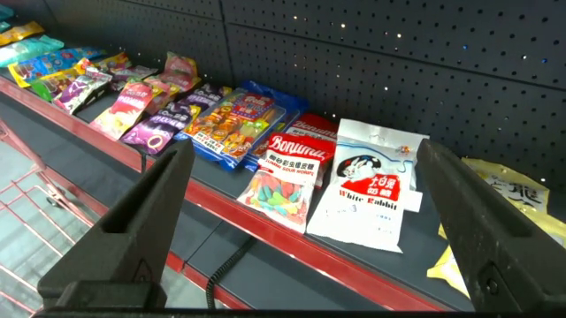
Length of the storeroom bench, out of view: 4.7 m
(1) Depth to the white bag at [371, 182], please. [inches] Roughly is fine. Return JSON.
Solution: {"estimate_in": 18}
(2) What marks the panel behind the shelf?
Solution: The dark panel is covered in rows of small holes.
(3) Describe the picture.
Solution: Colorful bags of candy and snacks sit in a row on a dark store shelf with a red front edge, seen between two dark gripper fingers.
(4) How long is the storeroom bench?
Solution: The storeroom bench is 4.7 m long.
(5) Depth check: is pixel [114, 90] in front of the blue bag at [232, 119] from the camera's point of view? Return JSON.
Solution: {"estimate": false}
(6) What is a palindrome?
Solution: A palindrome is a word or phrase that reads the same forwards and backwards.
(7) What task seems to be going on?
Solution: Picking or stocking bagged candy
(8) how far between the blue bag at [232, 119] and pixel [348, 179]
[inches] Roughly is fine. Return JSON.
Solution: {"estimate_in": 11}
